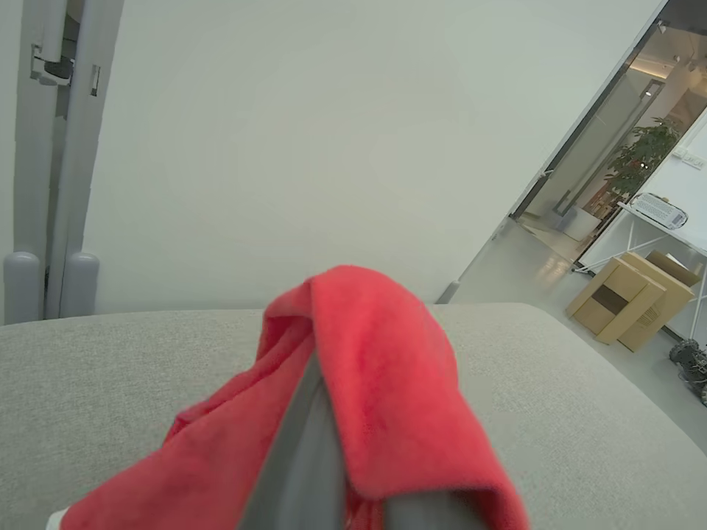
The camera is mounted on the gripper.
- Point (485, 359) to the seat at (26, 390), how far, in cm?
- around 51.9 centimeters
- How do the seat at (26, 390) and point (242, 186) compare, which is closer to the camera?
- the seat at (26, 390)
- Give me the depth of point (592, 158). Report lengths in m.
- around 4.237 meters
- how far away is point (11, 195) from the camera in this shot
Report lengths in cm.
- around 43.5 centimeters
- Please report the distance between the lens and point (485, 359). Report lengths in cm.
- around 53.9 centimeters
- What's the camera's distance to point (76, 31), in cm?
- around 37.5 centimeters
